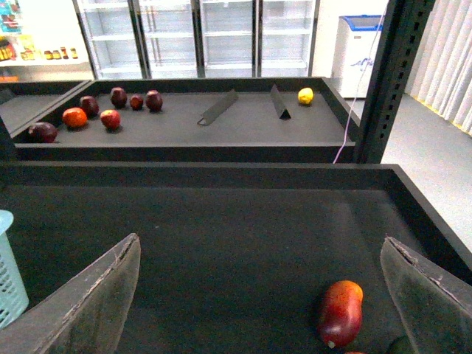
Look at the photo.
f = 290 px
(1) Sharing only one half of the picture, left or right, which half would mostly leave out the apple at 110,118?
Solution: Right.
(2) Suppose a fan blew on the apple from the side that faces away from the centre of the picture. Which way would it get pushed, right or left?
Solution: Right.
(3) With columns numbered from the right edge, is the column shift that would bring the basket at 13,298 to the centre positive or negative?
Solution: Negative.
